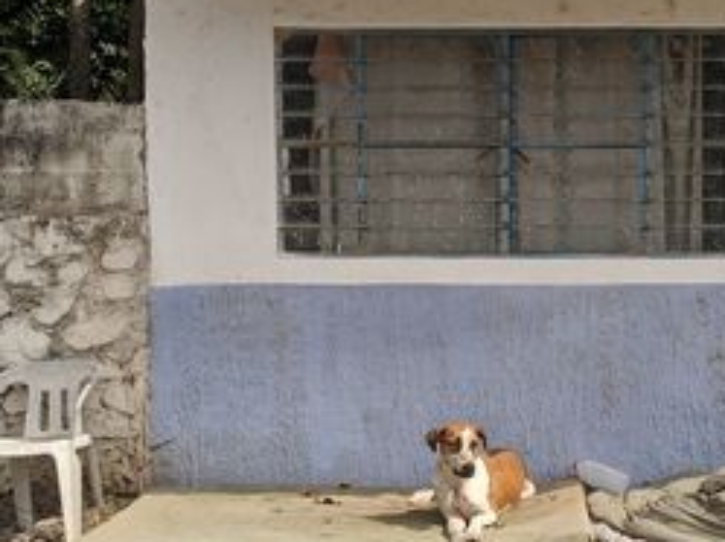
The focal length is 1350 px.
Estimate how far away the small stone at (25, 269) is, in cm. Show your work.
Opposite edges: (2, 271), (47, 271)
Physical size ≈ 19.0 cm
Size in pixels = 47 - 2 = 45 px
Distance = focal length · physical size / size in pixels = 1350 · 19.0 / 45 = 570.0 cm
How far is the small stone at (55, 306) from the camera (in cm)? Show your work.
Opposite edges: (39, 323), (72, 292)
Physical size ≈ 19.5 cm
Size in pixels = √((72 - 39)² + (323 - 292)²) = 45 px
Distance = focal length · physical size / size in pixels = 1350 · 19.5 / 45 = 585.0 cm
